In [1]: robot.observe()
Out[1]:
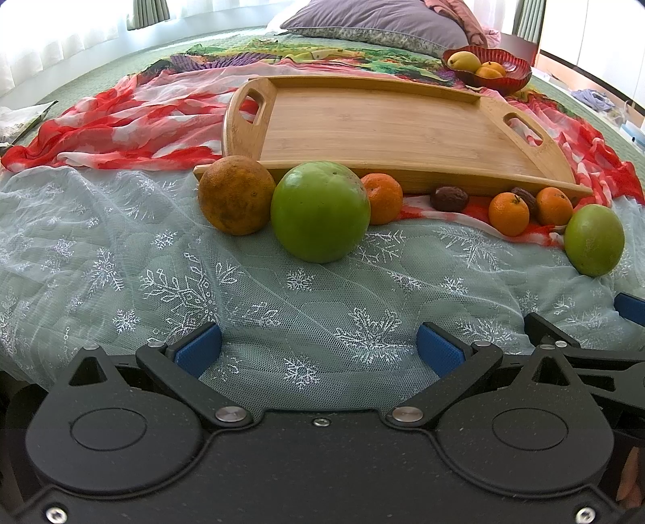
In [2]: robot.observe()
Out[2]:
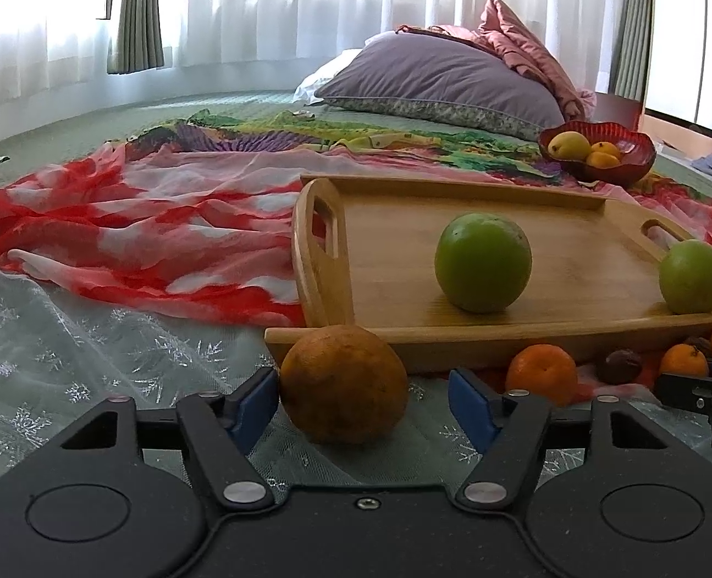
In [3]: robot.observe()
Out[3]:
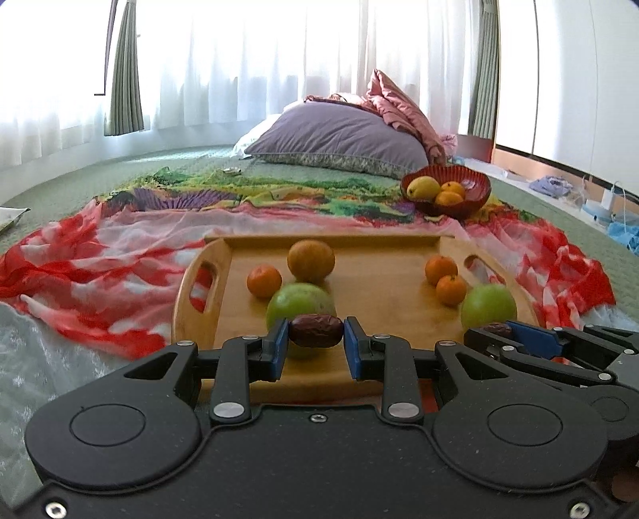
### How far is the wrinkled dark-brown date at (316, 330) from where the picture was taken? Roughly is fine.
14 cm

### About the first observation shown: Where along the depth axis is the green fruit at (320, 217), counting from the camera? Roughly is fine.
15 cm

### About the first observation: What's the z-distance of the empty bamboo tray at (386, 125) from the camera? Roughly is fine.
29 cm

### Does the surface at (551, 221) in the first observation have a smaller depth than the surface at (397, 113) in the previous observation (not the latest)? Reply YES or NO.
YES

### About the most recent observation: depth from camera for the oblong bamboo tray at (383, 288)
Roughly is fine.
33 cm

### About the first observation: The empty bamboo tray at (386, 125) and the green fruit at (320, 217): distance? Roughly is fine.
20 cm

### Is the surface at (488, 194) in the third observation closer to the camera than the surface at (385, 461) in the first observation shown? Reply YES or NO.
NO

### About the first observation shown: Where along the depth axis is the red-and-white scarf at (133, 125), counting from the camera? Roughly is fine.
28 cm

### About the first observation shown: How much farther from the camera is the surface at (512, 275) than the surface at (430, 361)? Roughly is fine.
5 cm

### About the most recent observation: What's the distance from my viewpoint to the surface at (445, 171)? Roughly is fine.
71 cm

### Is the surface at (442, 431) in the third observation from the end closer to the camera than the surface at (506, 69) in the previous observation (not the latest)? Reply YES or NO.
YES

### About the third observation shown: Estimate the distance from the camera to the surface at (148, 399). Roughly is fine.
6 cm

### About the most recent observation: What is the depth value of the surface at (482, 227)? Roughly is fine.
51 cm

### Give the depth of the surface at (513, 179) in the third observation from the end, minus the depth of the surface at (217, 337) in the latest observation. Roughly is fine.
-4 cm

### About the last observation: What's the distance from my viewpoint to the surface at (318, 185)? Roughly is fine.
75 cm

